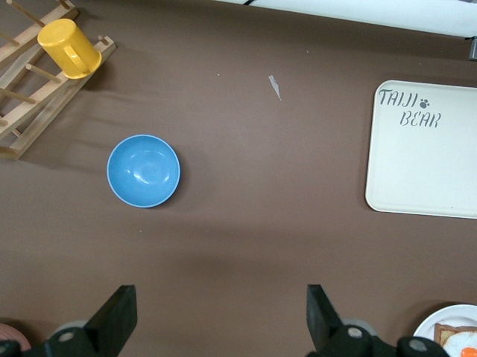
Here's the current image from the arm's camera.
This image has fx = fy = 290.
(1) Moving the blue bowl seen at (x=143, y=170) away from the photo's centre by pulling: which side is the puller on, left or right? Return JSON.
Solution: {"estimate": "left"}
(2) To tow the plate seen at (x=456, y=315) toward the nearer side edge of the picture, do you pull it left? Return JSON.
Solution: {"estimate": "no"}
